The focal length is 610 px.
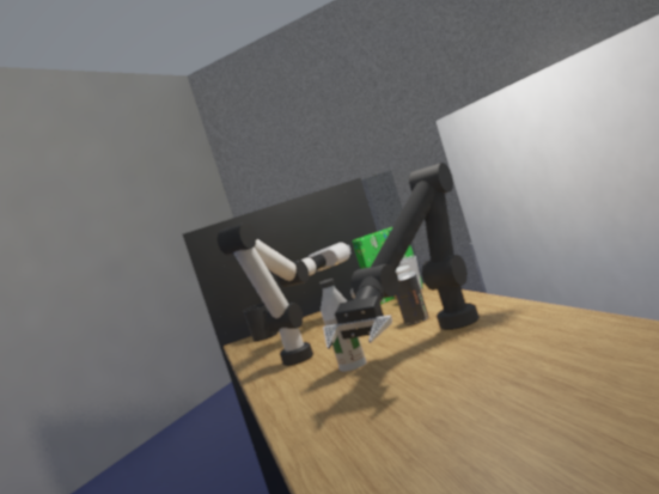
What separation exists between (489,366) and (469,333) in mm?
236

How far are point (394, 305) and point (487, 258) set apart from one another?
1.710 ft

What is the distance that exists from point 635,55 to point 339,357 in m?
0.878

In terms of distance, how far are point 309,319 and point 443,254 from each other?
0.737 metres

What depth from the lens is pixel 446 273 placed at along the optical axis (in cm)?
135.1

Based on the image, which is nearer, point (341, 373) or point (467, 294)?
point (341, 373)

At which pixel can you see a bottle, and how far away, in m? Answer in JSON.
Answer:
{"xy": [342, 348], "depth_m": 1.295}

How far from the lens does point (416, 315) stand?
1.512m

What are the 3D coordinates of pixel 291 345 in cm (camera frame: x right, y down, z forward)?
(-9.4, 24.1, 148.9)

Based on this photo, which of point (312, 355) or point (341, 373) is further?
point (312, 355)

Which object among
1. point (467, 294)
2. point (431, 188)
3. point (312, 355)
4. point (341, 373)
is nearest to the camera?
point (341, 373)

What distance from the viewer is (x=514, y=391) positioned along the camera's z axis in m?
0.934

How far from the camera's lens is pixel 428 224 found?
1.397m

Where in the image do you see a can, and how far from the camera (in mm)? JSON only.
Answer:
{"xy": [410, 299], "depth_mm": 1509}

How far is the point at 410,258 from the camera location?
188.2cm

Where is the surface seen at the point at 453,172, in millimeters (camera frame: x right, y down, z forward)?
(443, -265, 2194)

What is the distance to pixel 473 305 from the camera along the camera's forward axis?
1383 mm

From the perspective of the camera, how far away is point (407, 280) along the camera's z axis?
1505 mm

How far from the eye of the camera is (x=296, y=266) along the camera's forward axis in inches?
65.66
